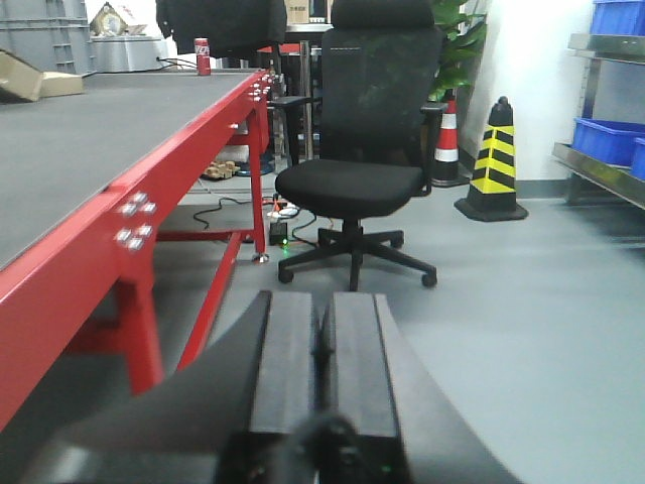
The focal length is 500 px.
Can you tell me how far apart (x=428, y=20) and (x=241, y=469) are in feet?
6.738

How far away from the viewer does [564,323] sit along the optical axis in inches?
66.49

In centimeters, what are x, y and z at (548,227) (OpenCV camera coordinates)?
(116.2, 4.0, 247.3)

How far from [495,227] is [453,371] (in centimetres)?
121.6

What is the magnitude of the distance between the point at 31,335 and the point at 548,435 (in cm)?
123.1

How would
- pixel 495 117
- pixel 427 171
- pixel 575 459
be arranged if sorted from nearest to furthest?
pixel 575 459
pixel 427 171
pixel 495 117

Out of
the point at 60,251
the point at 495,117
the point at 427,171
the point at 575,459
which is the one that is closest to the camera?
the point at 60,251

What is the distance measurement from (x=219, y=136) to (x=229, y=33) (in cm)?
110.5

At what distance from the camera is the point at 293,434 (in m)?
0.077

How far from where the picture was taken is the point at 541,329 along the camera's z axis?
1.660m

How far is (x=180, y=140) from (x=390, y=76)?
125.8cm

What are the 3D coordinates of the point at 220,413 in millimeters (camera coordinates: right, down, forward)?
(-14, 29, 74)

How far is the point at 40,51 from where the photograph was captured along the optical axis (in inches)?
73.58

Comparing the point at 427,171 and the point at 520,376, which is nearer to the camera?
the point at 520,376

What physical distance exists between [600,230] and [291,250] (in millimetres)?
1480

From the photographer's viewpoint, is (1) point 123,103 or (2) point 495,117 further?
(2) point 495,117

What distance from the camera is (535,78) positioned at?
8.610 feet

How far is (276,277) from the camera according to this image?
2.031 meters

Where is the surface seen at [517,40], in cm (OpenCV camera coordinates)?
(105.1, -91.7, 258.3)

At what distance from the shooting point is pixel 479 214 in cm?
258.5

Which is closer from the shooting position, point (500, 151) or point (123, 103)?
point (123, 103)

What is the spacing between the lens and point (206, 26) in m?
2.111

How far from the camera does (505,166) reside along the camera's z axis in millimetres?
2547
